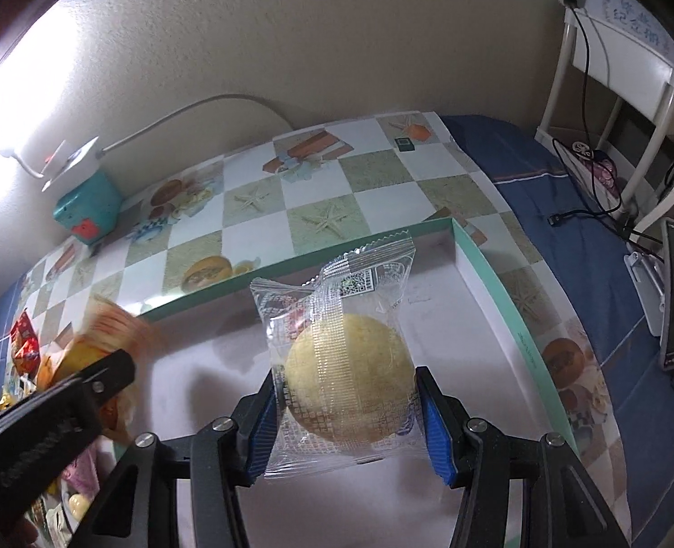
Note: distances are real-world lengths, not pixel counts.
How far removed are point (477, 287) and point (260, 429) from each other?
18.1cm

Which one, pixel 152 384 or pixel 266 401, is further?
pixel 152 384

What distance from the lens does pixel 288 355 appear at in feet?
0.34

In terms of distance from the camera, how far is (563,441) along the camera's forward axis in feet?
0.16

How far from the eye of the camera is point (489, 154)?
11.97 inches

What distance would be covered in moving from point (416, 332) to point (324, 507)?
5.29 inches

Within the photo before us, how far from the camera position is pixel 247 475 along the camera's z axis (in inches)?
2.25

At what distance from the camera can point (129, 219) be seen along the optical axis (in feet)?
0.99

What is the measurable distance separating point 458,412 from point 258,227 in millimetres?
231

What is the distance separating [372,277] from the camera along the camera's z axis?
11.7cm

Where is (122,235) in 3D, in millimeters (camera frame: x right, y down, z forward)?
(-284, -58, 285)

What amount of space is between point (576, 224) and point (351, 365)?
325 millimetres

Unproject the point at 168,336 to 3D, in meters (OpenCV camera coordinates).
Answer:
(-0.138, 0.048, 0.191)

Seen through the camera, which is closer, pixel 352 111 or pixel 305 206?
pixel 305 206

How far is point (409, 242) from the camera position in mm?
125

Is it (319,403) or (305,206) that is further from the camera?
(305,206)

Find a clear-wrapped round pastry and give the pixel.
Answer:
(348, 386)

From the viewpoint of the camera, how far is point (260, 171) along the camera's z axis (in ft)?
0.99
